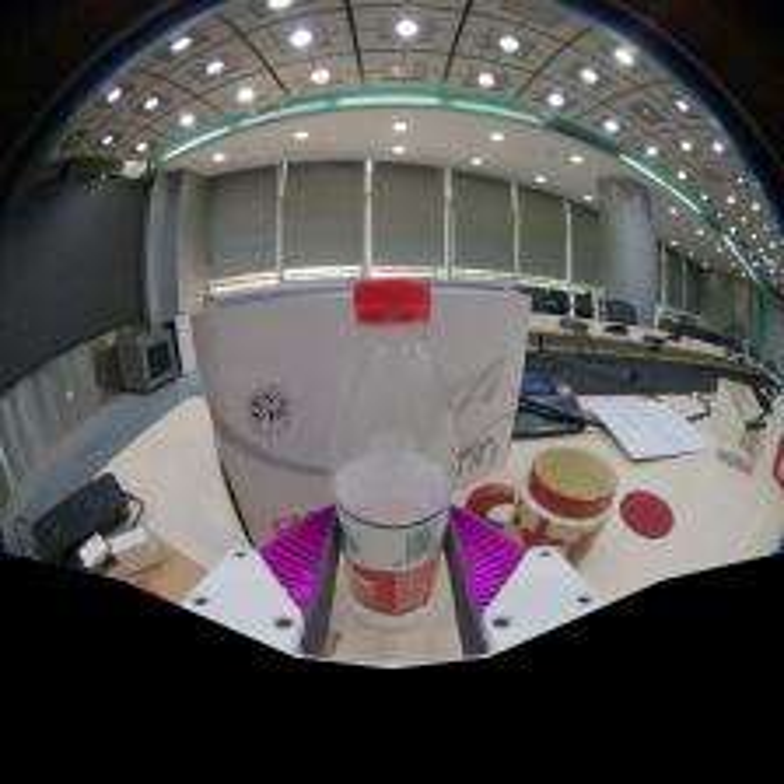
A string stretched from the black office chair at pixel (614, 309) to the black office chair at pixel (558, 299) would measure two hundred fifty-five centimetres.
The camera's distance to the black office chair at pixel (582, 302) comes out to five hundred sixteen centimetres.
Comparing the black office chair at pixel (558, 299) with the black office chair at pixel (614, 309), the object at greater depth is the black office chair at pixel (558, 299).
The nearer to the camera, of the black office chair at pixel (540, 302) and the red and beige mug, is the red and beige mug.
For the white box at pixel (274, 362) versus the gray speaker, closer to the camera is the white box.
